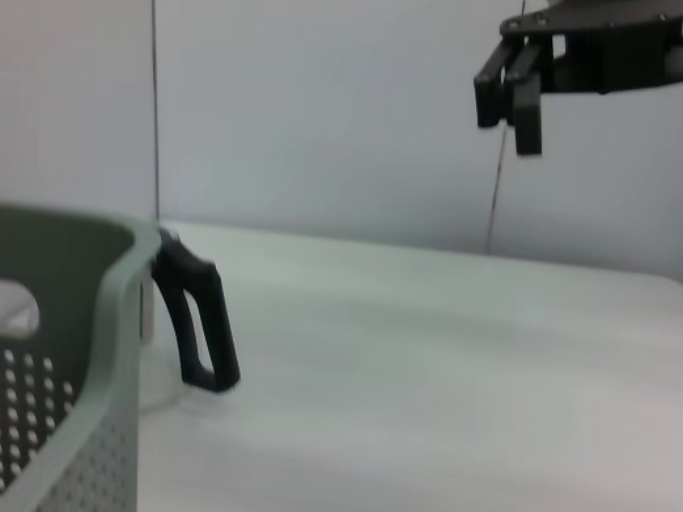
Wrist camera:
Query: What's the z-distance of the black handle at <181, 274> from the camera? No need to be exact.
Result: 51 centimeters.
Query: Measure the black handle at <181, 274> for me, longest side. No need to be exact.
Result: 11 centimeters.
